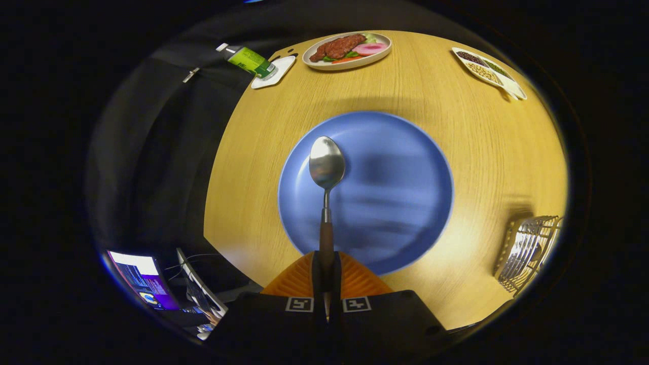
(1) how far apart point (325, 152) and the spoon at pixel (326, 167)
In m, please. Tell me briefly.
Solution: That's roughly 0.020 m.
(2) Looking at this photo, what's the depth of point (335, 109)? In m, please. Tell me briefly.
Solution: It's roughly 0.227 m from the lens.
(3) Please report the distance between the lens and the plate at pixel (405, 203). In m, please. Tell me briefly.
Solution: The depth is 0.164 m.
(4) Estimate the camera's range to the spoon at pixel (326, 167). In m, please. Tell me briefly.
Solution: 0.181 m, roughly.
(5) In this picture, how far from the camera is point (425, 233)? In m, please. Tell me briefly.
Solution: Around 0.145 m.
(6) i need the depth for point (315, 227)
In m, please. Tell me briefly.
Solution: About 0.203 m.
